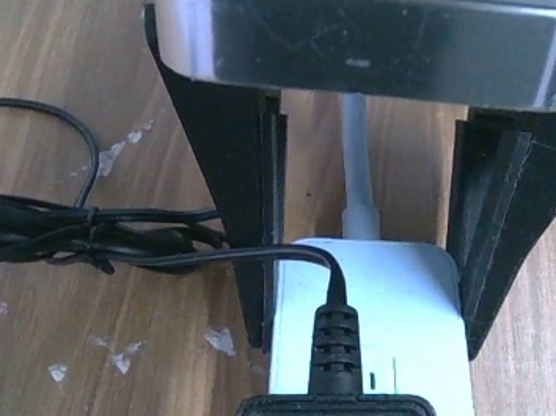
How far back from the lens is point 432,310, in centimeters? about 13.9 cm
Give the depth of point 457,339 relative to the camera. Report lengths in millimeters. about 135 mm
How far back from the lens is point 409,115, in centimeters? about 20.7 cm
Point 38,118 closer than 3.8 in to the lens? no
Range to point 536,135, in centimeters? about 11.4 cm
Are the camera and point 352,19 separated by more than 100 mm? no
